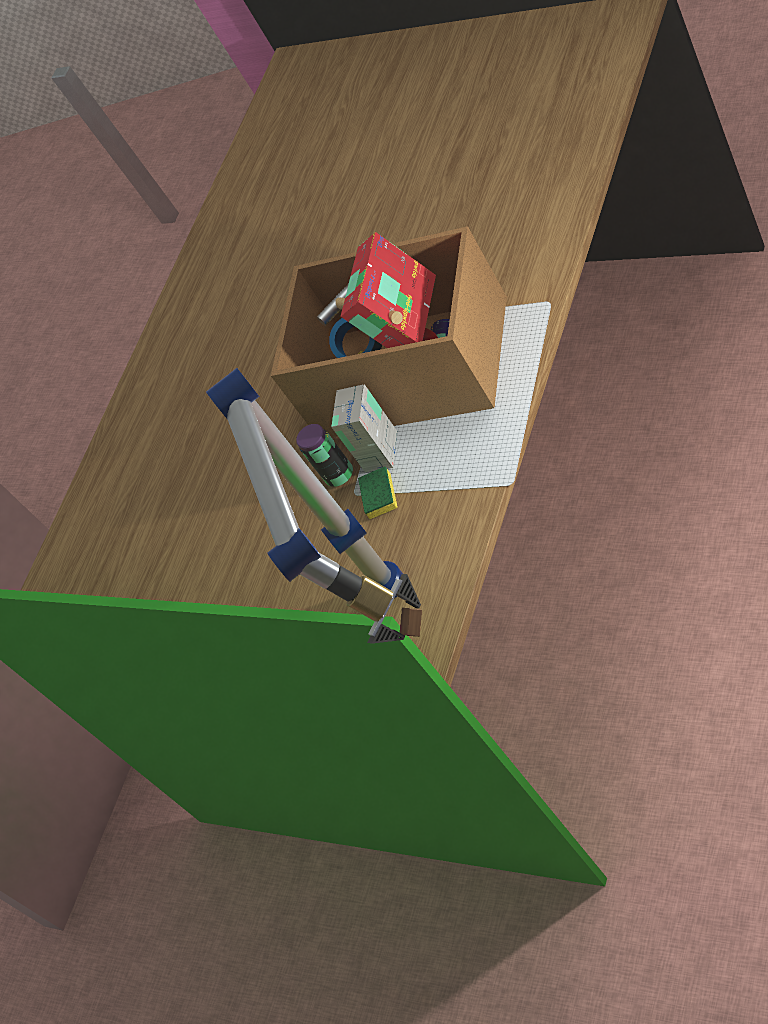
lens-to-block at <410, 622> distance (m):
2.52
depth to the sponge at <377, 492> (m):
3.15
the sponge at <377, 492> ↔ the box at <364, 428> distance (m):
0.14
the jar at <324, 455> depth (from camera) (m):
3.17
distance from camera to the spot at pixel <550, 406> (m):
4.38
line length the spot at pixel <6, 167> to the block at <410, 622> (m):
4.40
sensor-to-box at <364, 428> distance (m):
3.11
